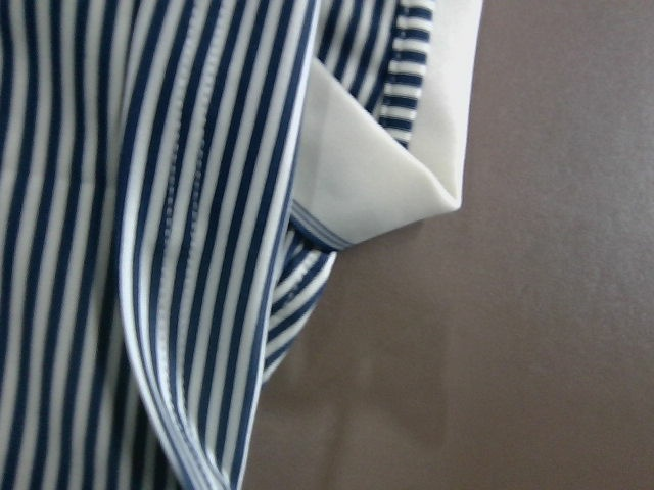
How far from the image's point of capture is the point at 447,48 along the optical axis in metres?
0.146

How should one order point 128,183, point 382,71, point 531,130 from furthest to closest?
point 531,130 → point 382,71 → point 128,183

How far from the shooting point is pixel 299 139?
134mm

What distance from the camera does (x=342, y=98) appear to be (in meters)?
0.138

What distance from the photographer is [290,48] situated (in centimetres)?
12.3

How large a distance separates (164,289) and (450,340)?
0.098 metres

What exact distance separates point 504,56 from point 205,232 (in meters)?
0.117

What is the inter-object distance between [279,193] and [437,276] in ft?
0.217

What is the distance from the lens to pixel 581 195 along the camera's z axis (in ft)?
0.585

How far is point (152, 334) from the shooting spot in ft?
0.406

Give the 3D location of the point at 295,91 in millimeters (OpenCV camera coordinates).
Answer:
(-9, -40, 126)

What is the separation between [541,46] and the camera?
0.548ft

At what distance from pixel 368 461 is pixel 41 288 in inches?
4.48

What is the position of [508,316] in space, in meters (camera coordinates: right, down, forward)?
(0.066, 0.027, 0.172)

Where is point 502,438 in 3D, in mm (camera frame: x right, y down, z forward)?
(65, 73, 176)

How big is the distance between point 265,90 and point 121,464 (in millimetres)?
108

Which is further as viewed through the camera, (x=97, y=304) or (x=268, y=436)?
(x=268, y=436)

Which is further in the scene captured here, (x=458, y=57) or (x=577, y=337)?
(x=577, y=337)

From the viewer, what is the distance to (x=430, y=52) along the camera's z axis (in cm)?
14.4

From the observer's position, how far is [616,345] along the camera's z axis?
0.624 ft

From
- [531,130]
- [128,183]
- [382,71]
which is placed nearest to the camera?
[128,183]

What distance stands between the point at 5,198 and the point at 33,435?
0.062 metres

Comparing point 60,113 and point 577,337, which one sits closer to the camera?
point 60,113
